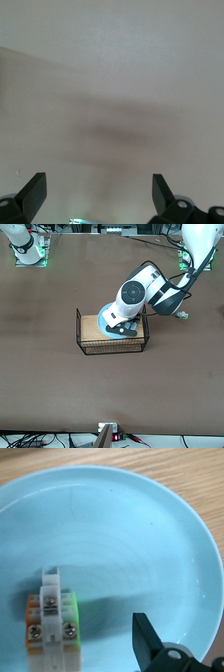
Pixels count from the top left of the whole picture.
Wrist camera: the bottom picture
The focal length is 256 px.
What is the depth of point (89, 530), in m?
0.162
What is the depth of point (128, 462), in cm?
15.5
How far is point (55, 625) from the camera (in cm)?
13.5
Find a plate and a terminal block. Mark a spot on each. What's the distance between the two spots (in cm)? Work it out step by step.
Plate: pixel (125, 553), depth ~ 16.9 cm
Terminal block: pixel (52, 626), depth ~ 13.5 cm
Offset in the image plane ~ 5.7 cm
Depth offset = 16.9 - 13.5 = 3.4 cm
Distance = sqrt(offset in the image plane**2 + depth offset**2) = sqrt(5.7**2 + 3.4**2) = 6.6 cm
